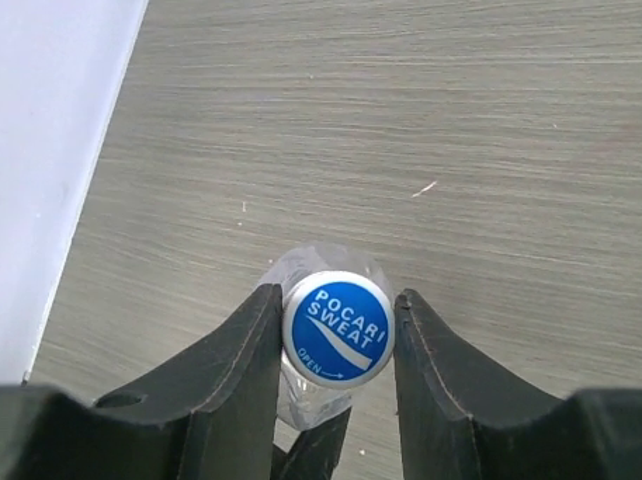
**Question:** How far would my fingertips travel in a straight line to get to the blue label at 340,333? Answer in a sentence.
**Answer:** The distance separating the blue label at 340,333 from the fingertips is 15 millimeters.

